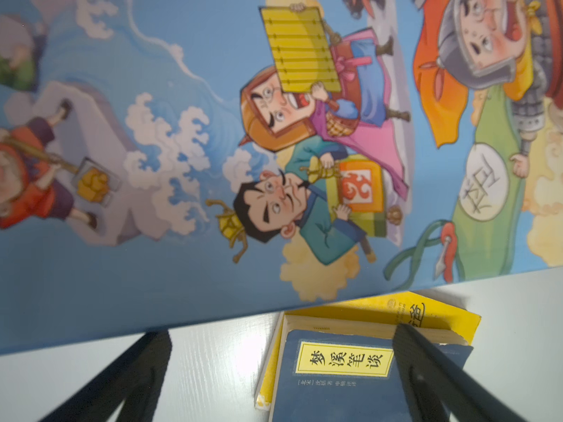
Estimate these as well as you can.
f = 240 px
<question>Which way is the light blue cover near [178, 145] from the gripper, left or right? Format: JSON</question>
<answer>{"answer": "left"}</answer>
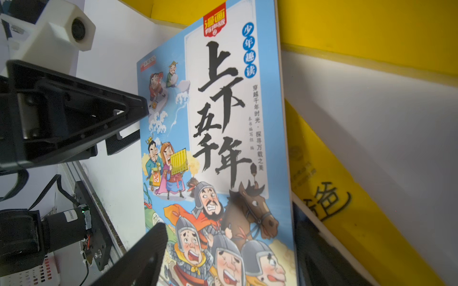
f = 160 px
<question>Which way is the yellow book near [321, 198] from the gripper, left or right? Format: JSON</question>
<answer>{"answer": "right"}</answer>
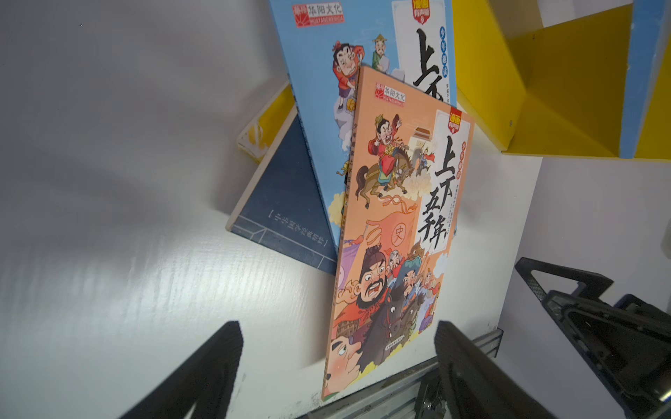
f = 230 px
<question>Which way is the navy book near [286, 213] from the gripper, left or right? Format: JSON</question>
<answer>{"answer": "left"}</answer>
